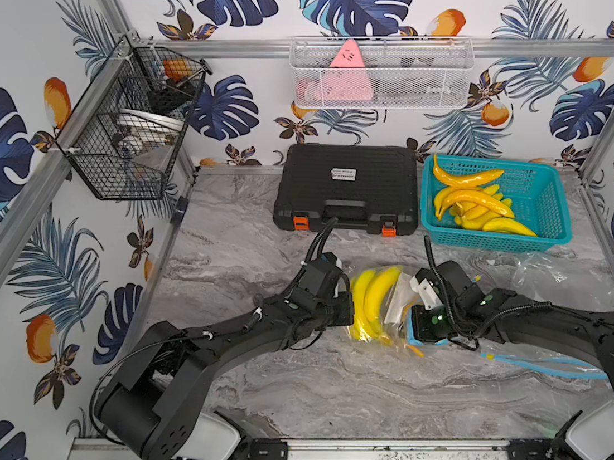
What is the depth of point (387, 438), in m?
0.795
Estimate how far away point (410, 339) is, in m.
0.781
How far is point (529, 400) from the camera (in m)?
0.838
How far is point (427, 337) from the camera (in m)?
0.785
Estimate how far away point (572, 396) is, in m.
0.839
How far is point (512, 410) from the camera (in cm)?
82.4
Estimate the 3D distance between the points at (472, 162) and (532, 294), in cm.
39.9
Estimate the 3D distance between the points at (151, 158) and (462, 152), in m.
0.830
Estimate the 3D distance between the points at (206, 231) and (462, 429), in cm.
77.7
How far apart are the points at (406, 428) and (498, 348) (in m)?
0.238
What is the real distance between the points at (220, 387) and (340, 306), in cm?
30.7
